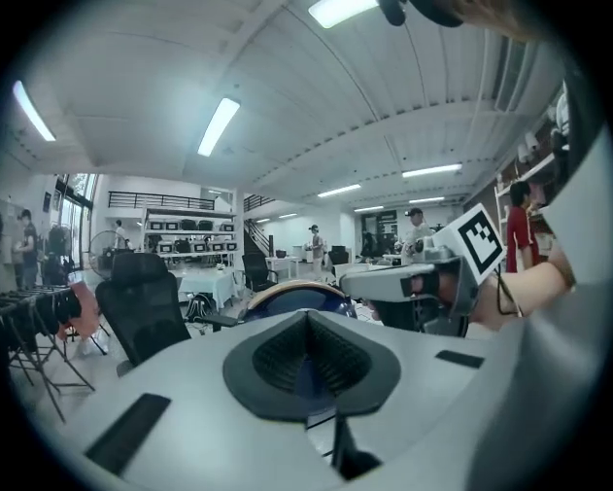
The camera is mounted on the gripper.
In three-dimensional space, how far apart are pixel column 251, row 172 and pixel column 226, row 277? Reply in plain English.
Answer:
Around 2.40 metres, point to point.
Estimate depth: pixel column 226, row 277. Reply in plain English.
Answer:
Depth: 2.24 metres.
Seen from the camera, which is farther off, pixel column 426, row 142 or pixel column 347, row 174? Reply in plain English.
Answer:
Pixel column 347, row 174 is the farther one.
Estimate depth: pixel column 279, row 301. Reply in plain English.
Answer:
Looks like 0.31 metres.
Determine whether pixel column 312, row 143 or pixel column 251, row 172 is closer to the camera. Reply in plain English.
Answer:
Pixel column 312, row 143 is nearer.
